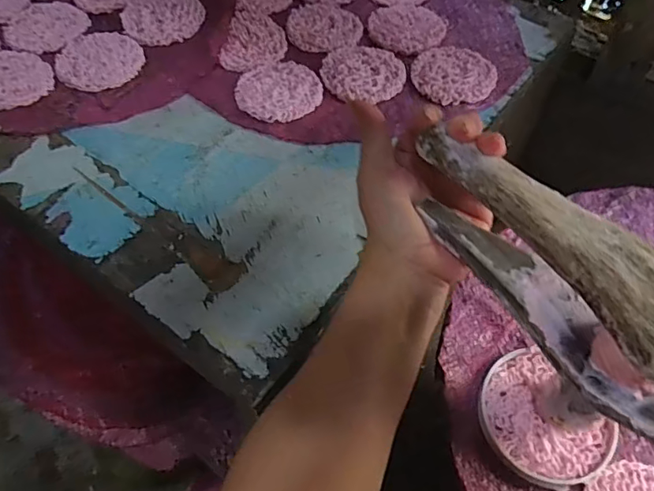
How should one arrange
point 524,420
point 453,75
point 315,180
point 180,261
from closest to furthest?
point 524,420
point 180,261
point 315,180
point 453,75

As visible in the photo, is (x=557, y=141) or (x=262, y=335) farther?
(x=557, y=141)

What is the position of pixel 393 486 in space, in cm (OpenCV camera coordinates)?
(6.4, 23.3, 50.4)

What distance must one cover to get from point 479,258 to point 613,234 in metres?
0.071

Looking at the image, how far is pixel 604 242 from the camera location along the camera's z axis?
0.247m

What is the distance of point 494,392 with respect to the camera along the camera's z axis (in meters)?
0.349

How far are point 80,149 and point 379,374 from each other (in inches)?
12.38

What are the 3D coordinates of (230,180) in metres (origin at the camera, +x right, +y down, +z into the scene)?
(-0.078, -0.053, 0.423)

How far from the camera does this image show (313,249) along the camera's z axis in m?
0.385

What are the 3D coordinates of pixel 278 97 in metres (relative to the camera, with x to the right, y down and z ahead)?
(-0.044, -0.133, 0.468)

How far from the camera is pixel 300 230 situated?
0.395 metres

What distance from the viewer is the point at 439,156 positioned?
0.289m

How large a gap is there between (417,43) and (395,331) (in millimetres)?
343

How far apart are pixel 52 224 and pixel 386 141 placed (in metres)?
0.252

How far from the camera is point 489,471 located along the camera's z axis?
32.3cm

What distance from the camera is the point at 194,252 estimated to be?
1.242 feet

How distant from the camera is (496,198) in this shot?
0.267 meters

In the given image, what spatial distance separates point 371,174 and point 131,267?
18.1 centimetres

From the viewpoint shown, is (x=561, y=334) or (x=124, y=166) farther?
(x=124, y=166)

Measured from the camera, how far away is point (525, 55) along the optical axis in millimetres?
529

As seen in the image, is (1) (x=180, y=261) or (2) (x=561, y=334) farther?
(1) (x=180, y=261)

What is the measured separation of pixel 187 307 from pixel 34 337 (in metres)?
0.310

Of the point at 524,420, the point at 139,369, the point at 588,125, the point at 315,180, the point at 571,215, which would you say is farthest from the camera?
the point at 588,125
